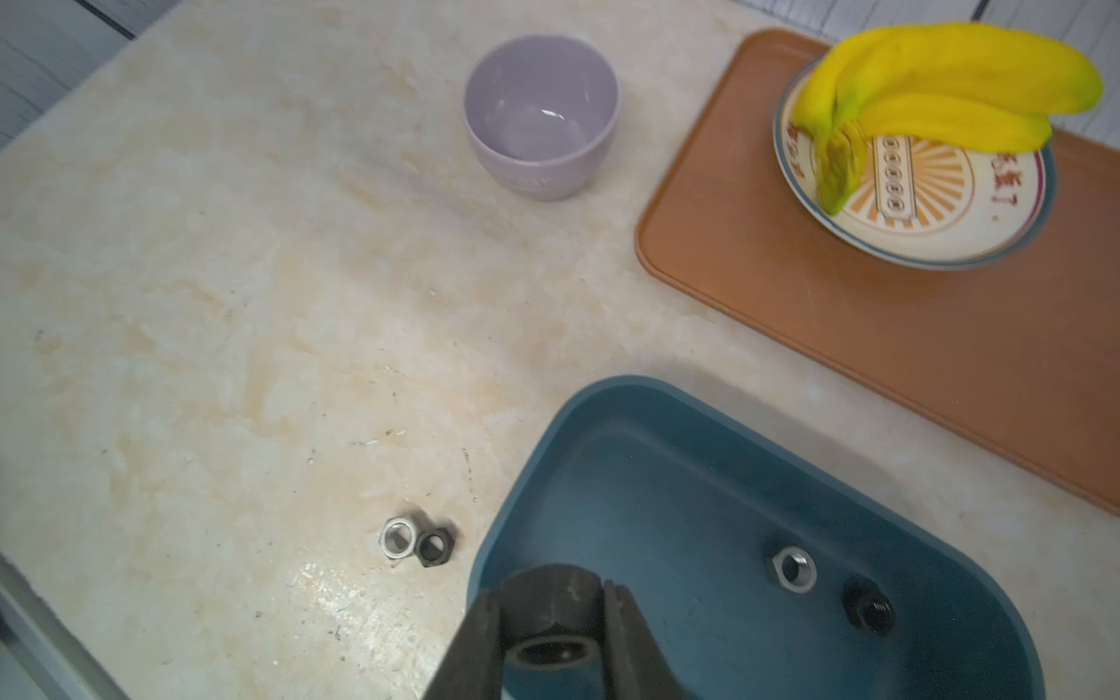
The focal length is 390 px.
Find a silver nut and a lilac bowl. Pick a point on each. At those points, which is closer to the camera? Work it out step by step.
Silver nut: pixel (791, 564), depth ≈ 24.0 cm
Lilac bowl: pixel (542, 95), depth ≈ 31.5 cm
Compare the depths: 24.0 < 31.5
Closer: silver nut
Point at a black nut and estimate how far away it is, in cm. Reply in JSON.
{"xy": [433, 543], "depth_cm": 25.4}
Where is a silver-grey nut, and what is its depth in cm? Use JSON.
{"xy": [398, 533], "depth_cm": 25.7}
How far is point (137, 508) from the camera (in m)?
0.266
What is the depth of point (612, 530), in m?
0.253
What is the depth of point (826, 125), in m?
0.271
